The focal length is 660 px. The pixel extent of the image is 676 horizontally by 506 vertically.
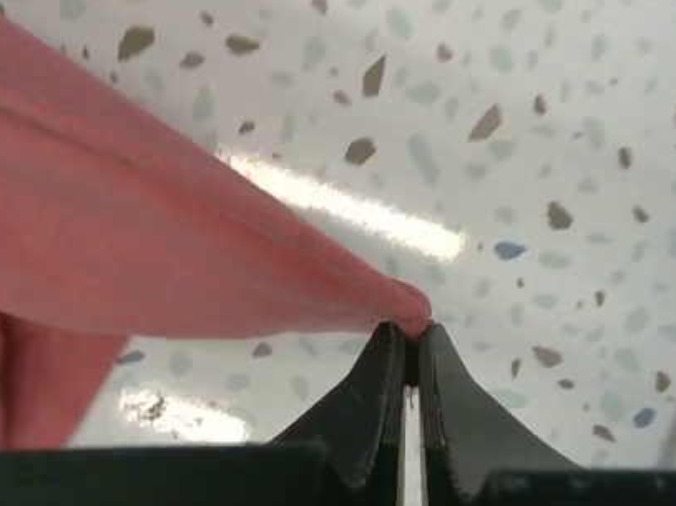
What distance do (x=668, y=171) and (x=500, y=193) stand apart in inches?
4.52

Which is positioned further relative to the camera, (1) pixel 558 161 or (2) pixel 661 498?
(1) pixel 558 161

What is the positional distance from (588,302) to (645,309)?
4.0 cm

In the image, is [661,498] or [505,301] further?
[505,301]

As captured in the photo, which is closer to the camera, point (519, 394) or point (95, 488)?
point (95, 488)

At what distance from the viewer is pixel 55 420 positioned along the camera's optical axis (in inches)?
15.19

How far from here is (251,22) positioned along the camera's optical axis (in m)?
0.388

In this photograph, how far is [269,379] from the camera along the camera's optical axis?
1.299 ft

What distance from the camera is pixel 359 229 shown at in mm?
395

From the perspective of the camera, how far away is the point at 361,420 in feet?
0.293

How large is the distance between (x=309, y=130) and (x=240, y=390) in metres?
0.159

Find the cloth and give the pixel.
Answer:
[90, 233]

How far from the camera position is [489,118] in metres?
0.396

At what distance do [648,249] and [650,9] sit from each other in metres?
0.155

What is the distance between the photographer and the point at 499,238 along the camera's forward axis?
399 mm

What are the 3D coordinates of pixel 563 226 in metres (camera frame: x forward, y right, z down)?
(0.401, 0.143, -0.017)

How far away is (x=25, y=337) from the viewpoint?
1.232ft

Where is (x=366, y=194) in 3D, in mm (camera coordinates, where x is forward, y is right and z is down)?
(395, 18, -35)
